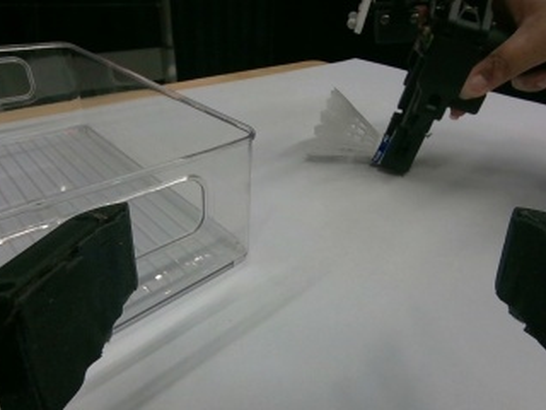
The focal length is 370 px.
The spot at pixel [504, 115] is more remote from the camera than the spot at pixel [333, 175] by 0.158 metres.
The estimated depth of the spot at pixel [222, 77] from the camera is 0.610 metres.
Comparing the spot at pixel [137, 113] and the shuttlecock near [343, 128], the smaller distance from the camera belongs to the spot at pixel [137, 113].
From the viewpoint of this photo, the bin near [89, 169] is 0.301 metres away.
